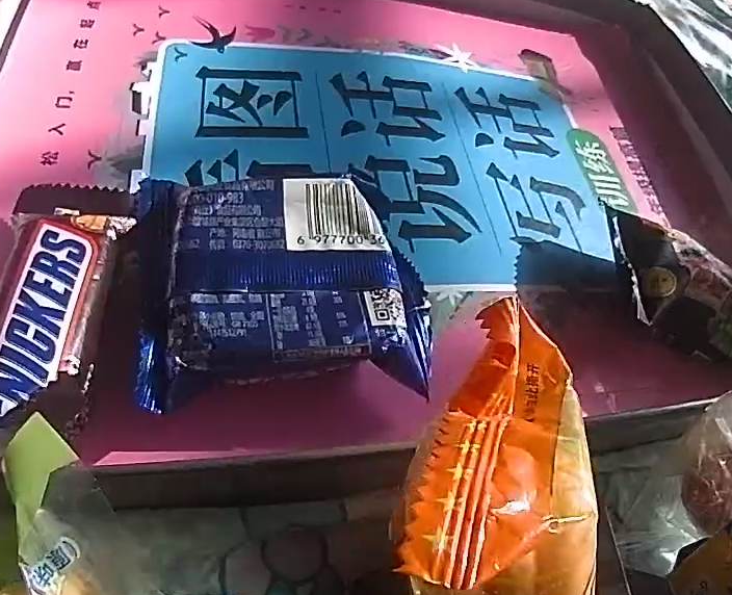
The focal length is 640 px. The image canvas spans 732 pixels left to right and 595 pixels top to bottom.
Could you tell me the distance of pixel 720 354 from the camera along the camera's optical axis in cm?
18.6

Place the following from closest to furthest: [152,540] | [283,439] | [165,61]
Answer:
[152,540]
[283,439]
[165,61]

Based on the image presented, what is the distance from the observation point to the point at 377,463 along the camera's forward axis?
0.127m

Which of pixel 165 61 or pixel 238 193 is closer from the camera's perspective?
pixel 238 193

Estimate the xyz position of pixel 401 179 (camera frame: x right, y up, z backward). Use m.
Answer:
(0.011, 0.038, -0.208)

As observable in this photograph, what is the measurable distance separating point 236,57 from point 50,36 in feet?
0.243

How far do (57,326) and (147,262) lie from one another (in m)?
0.028

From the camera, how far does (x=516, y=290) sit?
193mm

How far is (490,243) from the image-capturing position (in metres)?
0.201

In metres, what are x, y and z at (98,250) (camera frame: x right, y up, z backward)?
(-0.066, 0.012, -0.147)

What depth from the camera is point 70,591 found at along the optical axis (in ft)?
0.317

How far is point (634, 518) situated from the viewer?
0.163 metres

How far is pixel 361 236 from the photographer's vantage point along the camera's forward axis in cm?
15.8

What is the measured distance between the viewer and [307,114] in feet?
0.710

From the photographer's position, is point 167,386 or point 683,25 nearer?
point 167,386

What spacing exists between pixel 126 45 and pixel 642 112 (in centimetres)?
22.6

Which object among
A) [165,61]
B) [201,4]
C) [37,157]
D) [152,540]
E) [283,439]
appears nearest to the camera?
[152,540]

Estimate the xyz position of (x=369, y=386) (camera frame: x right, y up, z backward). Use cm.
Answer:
(0.1, -2.2, -16.2)

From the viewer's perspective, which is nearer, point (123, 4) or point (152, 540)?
point (152, 540)

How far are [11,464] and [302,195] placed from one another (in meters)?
0.094

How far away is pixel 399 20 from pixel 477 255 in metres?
0.131

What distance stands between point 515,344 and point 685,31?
417 millimetres

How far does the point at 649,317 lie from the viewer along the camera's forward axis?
172mm
